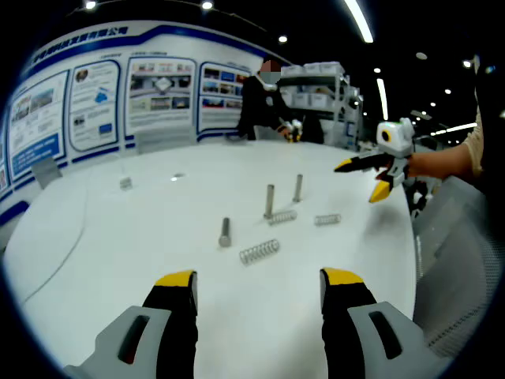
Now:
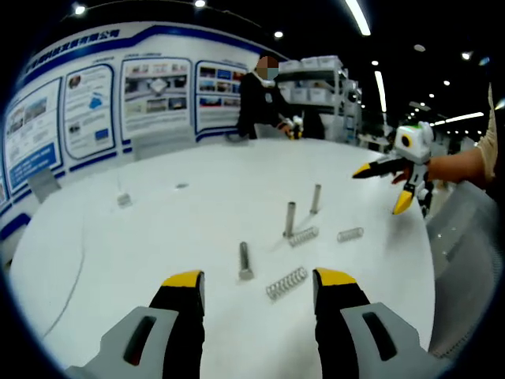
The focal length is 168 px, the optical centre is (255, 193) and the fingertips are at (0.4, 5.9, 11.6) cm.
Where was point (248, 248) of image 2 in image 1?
[229, 222]
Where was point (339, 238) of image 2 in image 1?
[316, 221]
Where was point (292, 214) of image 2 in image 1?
[271, 196]
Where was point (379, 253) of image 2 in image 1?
[355, 238]
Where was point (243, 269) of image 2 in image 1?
[222, 236]
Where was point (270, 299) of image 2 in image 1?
[242, 263]
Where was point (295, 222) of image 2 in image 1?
[275, 204]
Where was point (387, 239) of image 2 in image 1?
[365, 227]
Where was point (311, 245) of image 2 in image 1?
[288, 226]
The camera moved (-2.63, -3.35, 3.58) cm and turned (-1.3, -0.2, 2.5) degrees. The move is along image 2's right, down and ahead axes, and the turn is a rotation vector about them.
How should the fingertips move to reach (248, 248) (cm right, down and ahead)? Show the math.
Same point in image 1: (229, 222)
Lens distortion: small
Corrected for the turn = (229, 222) rotated by (1.3, 0.2, -2.5) degrees = (231, 219)
Shift in y = 219 - 248 = -29 px
Pixels from centre = 219 - 193 = 26 px
Depth = (focal length * move down - pixels from centre * move ahead) / shift = (168 * (-3.35) - 26 * 3.58) / (-29) = (-562.8 - 93.08) / (-29) = -655.88 / (-29) = 22.6 cm
Right of the camera ≈ -1.0 cm
Down from the camera ≈ 7.7 cm
From the fingertips = (right, down, depth) - fingertips = (-1.0, 7.7, 22.6) - (0.4, 5.9, 11.6) = (-1.4, 1.8, 11.0) cm
Between the fingers? no
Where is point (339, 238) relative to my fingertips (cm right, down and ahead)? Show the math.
Same point in image 1: (316, 221)
Lens distortion: too large to triangulate
Depth ≈ 23.6 cm
Right of the camera ≈ 13.4 cm
Down from the camera ≈ 7.1 cm
From the fingertips = (right, down, depth) - fingertips = (13.4, 7.1, 23.6) - (0.4, 5.9, 11.6) = (13.0, 1.2, 12.0) cm
Between the fingers? no
